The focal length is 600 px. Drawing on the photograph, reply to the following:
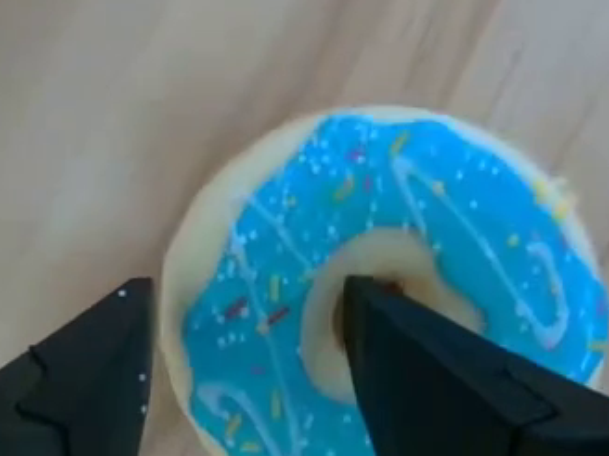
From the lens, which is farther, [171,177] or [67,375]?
[171,177]

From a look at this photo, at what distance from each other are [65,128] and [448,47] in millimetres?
84

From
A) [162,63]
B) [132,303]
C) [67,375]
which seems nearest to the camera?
[67,375]

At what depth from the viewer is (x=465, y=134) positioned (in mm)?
108

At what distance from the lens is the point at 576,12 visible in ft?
0.451

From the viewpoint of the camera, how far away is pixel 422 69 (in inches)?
5.26

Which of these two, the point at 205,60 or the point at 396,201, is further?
the point at 205,60

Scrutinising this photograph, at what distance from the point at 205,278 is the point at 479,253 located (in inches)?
1.79

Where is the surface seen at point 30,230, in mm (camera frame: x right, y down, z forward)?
(-60, 1, 124)

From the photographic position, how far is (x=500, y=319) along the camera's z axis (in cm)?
10.6

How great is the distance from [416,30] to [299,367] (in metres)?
0.077

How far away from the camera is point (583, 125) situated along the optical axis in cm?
13.9

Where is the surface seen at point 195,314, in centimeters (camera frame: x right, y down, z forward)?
(-1.9, 1.5, 10.1)

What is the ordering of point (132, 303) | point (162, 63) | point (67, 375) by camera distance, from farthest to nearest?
point (162, 63) → point (132, 303) → point (67, 375)

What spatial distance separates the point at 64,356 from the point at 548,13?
0.121m

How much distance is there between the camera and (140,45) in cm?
12.5

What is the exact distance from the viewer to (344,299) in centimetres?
10.8

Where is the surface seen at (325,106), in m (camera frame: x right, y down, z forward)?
(0.004, -0.026, 0.131)

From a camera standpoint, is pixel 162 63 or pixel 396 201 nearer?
pixel 396 201

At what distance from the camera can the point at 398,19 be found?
13.2 centimetres

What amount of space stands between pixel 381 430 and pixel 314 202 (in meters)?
0.037

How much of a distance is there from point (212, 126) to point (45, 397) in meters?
0.079

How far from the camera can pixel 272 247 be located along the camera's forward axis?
0.331ft
